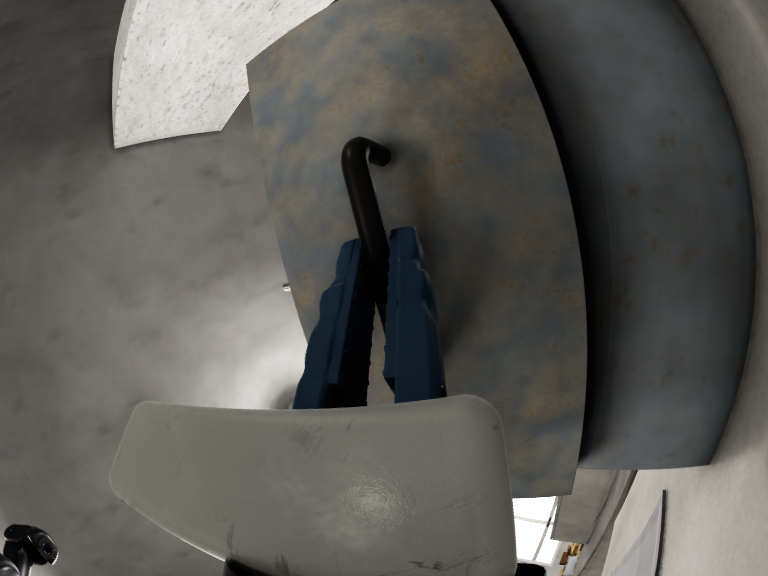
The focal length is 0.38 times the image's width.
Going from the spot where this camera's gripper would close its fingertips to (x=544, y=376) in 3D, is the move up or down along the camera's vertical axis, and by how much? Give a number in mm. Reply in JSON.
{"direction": "down", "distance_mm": 67}

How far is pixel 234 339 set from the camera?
156.2 cm

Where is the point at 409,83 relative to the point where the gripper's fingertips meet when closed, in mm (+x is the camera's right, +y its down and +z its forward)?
(8, -92, -6)

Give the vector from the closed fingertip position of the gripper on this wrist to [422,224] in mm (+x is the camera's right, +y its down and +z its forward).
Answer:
(14, -14, 12)

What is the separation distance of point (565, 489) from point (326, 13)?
37.6 cm

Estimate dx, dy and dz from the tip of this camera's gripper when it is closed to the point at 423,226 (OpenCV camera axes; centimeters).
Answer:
(1.5, -1.3, 1.2)

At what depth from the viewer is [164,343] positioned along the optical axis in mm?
1234

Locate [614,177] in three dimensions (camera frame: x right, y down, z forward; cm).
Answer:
(12.4, -6.0, 11.4)

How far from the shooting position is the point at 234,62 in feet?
3.029

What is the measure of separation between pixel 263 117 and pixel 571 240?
21.0cm

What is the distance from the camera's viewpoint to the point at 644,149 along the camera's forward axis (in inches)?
3.81

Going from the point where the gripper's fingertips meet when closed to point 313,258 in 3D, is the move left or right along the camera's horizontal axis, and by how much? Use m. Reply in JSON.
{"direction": "left", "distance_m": 0.051}

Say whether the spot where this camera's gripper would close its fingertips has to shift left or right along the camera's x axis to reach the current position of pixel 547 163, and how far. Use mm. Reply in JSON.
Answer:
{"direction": "right", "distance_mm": 72}

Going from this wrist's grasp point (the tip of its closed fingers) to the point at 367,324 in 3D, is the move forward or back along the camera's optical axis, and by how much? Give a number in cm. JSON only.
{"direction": "back", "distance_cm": 2.4}

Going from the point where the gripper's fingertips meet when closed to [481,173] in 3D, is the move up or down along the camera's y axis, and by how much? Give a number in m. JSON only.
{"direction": "up", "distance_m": 0.037}

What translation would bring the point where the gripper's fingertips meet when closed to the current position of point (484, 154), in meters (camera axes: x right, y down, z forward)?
(0.043, -0.047, -0.010)

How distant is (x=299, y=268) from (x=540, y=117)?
0.553 ft

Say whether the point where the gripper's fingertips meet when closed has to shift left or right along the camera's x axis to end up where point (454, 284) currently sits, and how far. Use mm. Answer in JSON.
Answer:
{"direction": "right", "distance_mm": 31}

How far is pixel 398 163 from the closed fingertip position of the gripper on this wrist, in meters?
0.048

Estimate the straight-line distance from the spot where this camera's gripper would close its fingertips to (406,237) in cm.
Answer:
1.7
